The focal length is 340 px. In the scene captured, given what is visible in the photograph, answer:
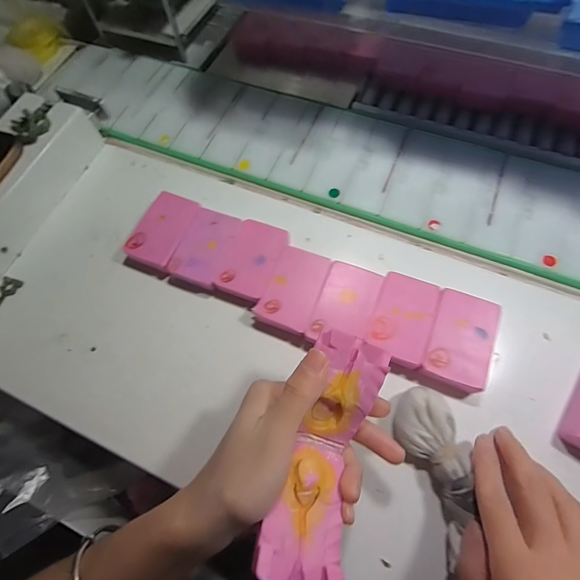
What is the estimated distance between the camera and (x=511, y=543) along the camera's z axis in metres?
0.174

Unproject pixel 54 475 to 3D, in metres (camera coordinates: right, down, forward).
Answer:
(-0.204, 0.161, 0.297)

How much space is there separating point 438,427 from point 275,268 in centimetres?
16.7

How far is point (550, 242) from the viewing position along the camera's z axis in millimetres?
294

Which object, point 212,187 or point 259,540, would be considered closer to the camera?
point 259,540

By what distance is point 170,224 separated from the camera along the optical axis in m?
0.312

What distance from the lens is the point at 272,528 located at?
176mm

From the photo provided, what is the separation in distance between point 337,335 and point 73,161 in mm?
332

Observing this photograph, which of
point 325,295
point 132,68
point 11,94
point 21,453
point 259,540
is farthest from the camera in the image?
point 132,68

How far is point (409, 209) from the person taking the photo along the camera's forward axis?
314mm

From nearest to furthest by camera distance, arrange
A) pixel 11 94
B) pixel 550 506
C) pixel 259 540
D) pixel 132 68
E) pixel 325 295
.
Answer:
1. pixel 259 540
2. pixel 550 506
3. pixel 325 295
4. pixel 11 94
5. pixel 132 68

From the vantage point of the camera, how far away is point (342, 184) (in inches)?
12.95

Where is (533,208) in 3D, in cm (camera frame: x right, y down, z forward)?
(21.7, -7.3, 30.6)

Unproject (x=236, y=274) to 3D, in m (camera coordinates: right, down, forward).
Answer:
(-0.045, -0.013, 0.289)

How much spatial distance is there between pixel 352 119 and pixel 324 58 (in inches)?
3.91

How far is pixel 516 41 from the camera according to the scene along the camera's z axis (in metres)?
0.252

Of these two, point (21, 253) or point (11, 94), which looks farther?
point (11, 94)

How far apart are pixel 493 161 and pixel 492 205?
0.170 ft

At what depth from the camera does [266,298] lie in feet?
0.913

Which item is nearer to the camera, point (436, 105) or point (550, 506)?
point (550, 506)

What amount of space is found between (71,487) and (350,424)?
0.255m

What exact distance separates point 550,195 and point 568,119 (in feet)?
0.311

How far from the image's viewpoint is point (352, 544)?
9.00 inches
